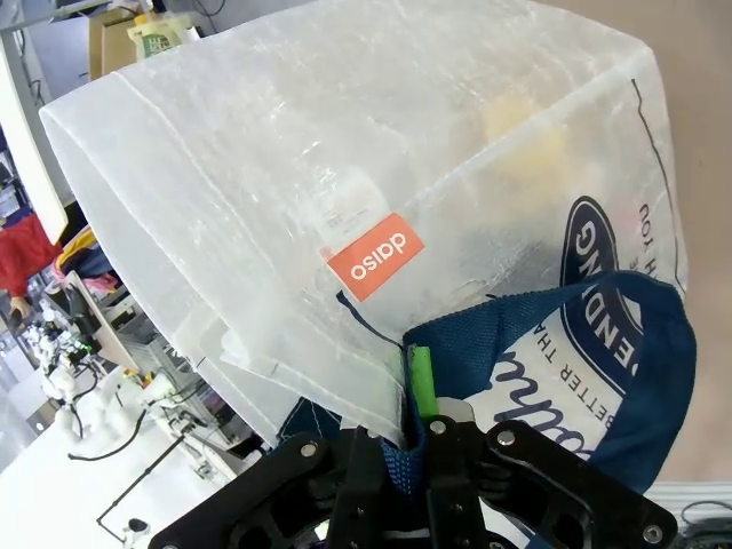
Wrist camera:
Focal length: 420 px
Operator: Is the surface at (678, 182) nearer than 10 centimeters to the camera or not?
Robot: No.
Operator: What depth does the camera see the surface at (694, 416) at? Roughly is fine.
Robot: Around 30 centimeters.
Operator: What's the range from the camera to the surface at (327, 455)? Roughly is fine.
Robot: Around 9 centimeters.
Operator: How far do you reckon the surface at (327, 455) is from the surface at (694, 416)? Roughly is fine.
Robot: Around 39 centimeters.
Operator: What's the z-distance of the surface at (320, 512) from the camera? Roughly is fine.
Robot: Around 10 centimeters.
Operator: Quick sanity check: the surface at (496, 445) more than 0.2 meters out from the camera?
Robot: No.
